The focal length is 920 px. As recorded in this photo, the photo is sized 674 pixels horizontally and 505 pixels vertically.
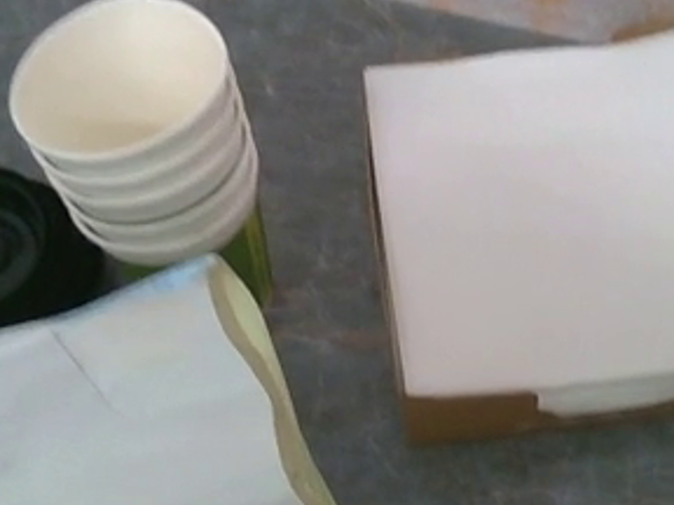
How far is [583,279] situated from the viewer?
432 millimetres

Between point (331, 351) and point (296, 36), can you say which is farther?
point (296, 36)

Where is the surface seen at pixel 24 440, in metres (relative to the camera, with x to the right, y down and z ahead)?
(-0.076, 0.046, 0.222)

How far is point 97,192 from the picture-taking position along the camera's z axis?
36.8 cm

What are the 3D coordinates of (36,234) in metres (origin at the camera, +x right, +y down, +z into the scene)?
(-0.158, -0.009, 0.485)

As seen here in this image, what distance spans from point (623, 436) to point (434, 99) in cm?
20.3

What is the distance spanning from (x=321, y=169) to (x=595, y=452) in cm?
23.2

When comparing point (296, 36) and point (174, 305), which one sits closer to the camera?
point (174, 305)

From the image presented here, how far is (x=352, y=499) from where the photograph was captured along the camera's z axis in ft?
1.43

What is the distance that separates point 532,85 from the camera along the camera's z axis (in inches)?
19.69

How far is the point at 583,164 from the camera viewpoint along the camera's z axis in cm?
46.8

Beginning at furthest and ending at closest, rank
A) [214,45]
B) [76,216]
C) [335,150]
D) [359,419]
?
[335,150], [359,419], [76,216], [214,45]

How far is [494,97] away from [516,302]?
0.13 m

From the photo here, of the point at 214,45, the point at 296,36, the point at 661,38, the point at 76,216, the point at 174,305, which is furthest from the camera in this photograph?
the point at 296,36

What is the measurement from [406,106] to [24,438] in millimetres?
326

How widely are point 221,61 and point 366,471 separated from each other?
0.21 m

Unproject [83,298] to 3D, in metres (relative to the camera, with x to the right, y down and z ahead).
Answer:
(-0.138, 0.025, 0.498)

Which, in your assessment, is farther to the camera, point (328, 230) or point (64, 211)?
point (328, 230)

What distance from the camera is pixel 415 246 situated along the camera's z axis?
451mm

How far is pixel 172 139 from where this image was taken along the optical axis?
34.9 centimetres

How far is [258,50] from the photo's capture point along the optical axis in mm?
621

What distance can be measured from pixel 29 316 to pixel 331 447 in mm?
170

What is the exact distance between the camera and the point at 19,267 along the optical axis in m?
0.48
